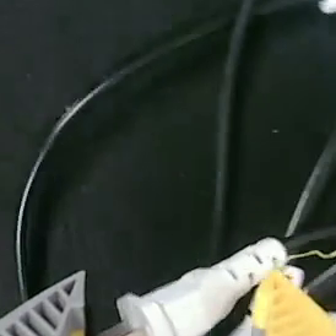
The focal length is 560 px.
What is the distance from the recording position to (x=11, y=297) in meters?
0.14

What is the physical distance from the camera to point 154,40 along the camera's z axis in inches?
5.56

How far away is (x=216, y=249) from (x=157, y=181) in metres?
0.02

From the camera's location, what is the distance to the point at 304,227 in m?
0.14

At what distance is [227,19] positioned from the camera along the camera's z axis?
0.467ft

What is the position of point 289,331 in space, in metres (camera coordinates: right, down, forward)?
(0.024, 0.032, 0.109)

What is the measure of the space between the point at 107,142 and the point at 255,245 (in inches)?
1.78

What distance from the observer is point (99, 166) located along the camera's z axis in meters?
0.14

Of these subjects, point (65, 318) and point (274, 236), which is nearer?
point (65, 318)

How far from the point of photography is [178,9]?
0.14 m

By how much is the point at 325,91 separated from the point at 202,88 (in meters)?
0.03

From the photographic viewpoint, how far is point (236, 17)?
142 mm

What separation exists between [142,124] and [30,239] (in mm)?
41

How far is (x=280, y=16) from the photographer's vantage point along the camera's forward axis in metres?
0.14

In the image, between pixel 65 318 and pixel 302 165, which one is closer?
pixel 65 318

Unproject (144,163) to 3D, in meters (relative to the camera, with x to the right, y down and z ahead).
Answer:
(-0.006, -0.001, 0.142)

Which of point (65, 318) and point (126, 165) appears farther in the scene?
point (126, 165)

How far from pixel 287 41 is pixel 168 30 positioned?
0.097 feet

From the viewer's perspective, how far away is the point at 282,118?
14.4 centimetres

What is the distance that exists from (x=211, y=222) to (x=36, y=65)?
5.9 cm

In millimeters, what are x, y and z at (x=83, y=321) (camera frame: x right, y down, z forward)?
(-17, 32, 113)
